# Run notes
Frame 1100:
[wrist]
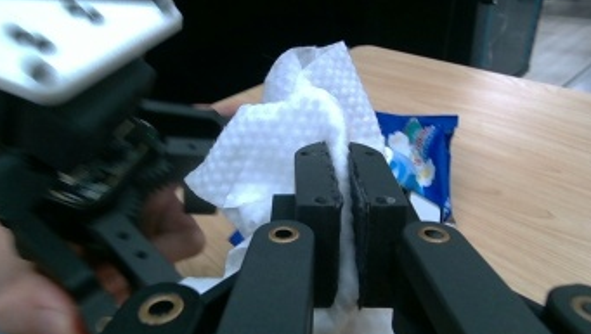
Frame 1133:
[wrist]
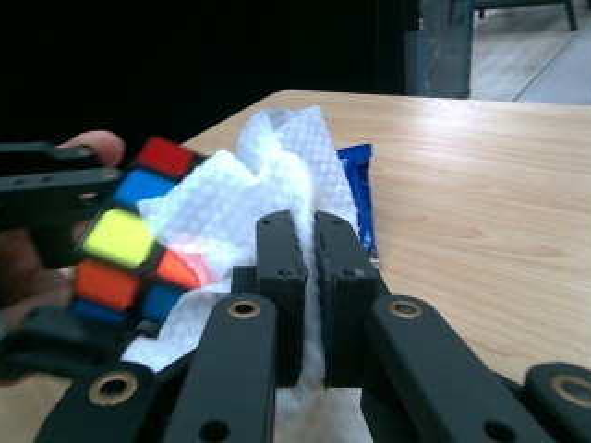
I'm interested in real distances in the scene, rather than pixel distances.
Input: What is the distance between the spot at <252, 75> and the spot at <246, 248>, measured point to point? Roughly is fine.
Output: 143cm
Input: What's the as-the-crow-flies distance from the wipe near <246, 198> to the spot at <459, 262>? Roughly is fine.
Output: 22cm
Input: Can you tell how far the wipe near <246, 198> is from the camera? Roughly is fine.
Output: 11cm
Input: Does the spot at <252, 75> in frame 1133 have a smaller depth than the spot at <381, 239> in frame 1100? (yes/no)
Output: no
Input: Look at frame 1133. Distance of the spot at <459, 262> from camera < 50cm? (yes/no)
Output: yes
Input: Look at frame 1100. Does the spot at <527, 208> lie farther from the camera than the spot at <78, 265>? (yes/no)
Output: yes
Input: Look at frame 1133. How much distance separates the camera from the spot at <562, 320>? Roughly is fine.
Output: 23cm
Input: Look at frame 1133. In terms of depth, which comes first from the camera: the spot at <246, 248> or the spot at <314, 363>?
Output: the spot at <314, 363>
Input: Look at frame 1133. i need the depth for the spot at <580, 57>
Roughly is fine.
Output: 223cm
